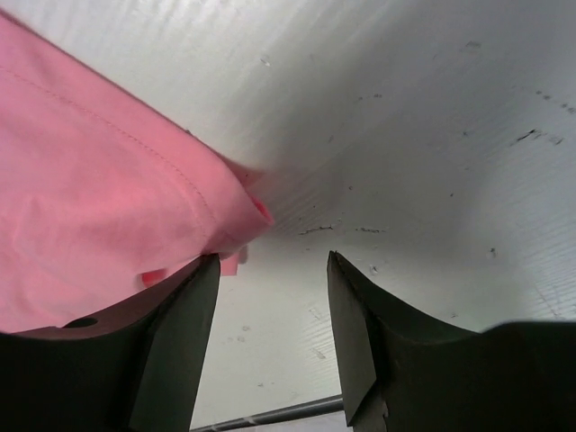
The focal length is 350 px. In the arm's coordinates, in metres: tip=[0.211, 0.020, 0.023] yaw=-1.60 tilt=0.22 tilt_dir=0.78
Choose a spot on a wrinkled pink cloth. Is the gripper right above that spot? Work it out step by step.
Wrinkled pink cloth: pixel (114, 198)
Spot straight below the gripper: (280, 235)
Error right in the picture ~ -0.072 m
Error up in the picture ~ 0.016 m
Picture right, in the arm's axes = (cos(yaw), sin(yaw)) = (cos(-1.60), sin(-1.60)) = (-0.029, -1.000)
Picture up, in the arm's axes = (-sin(yaw), cos(yaw)) = (1.000, -0.029)
Move = error right * picture right + error up * picture up = -0.072 * (-0.029, -1.000) + 0.016 * (1.000, -0.029) = (0.018, 0.072) m
Goal = tip + move = (0.211, 0.020) + (0.018, 0.072) = (0.229, 0.092) m
Length of the move = sqrt(0.018**2 + 0.072**2) = 0.074 m
Lined up (within 0.02 m)? 0.074 >= 0.02, so no
